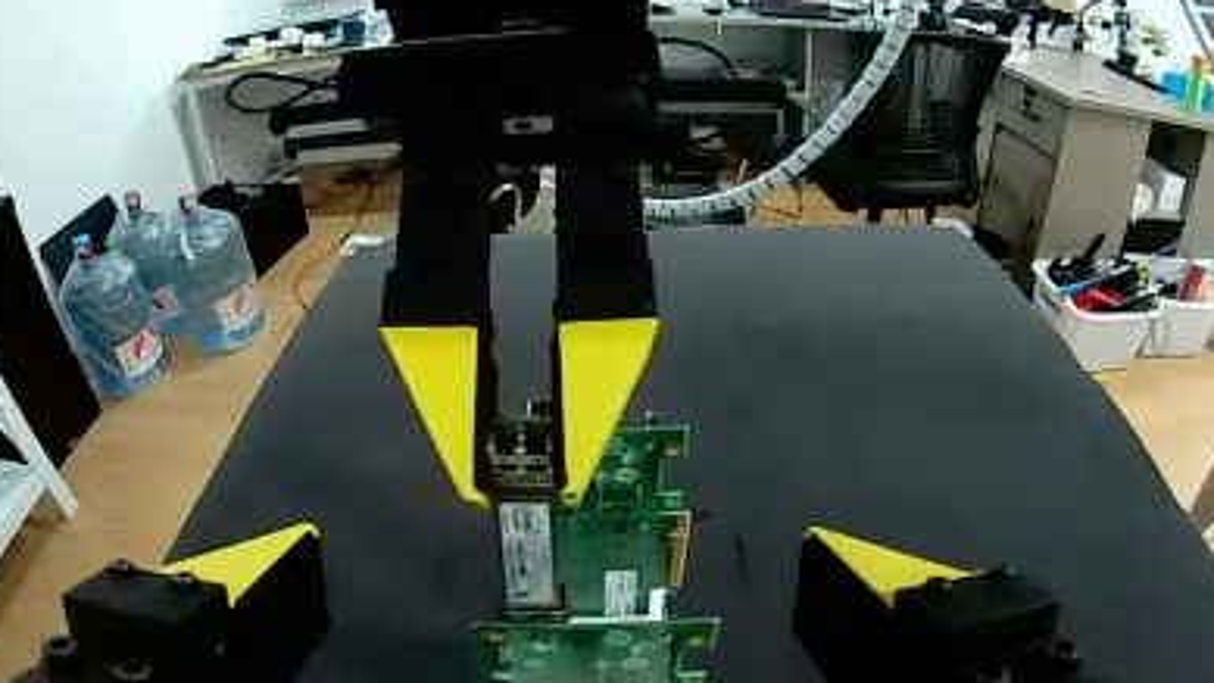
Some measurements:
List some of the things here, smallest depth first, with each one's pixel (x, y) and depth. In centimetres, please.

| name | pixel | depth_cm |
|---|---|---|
| white storage bin | [1100, 341] | 138.0 |
| large water bottle | [107, 307] | 157.0 |
| black office chair | [915, 145] | 166.0 |
| large water bottle | [154, 241] | 175.9 |
| large water bottle | [223, 307] | 182.5 |

